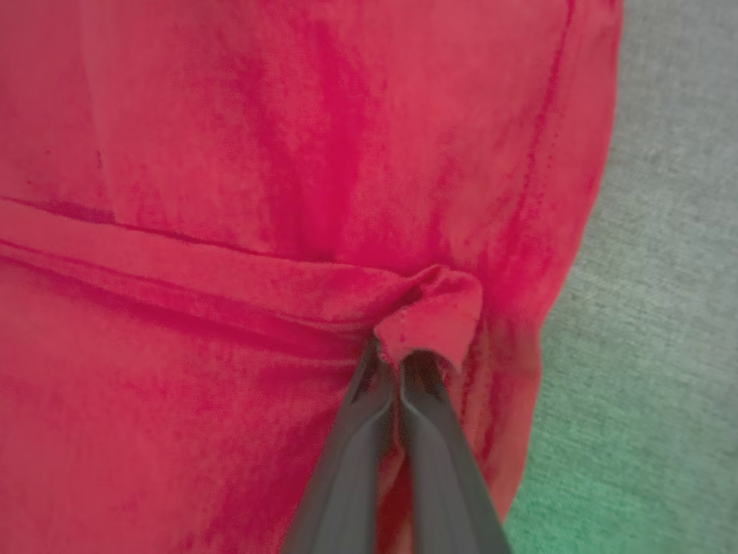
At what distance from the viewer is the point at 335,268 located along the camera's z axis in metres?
0.094

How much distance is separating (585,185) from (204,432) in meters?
0.113

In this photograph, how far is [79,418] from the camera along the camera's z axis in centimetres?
9.8

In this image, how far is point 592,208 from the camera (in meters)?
0.094

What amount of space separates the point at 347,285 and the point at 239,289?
1.07 inches

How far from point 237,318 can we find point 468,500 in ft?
0.223

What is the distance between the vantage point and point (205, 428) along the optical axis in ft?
0.310

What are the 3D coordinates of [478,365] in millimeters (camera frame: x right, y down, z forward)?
(26, 21, 89)

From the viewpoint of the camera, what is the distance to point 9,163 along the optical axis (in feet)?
0.376

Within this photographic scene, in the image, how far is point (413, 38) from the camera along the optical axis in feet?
0.329

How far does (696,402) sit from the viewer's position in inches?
3.38

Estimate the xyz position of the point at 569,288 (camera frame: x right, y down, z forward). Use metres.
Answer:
(0.050, 0.003, 0.092)

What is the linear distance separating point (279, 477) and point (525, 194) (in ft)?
0.302

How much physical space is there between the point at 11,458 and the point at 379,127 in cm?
13.1

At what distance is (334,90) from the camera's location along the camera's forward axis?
0.335 feet

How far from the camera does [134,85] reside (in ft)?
0.346

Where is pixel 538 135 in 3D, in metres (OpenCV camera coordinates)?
(0.044, -0.037, 0.095)

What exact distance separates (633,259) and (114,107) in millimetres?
146
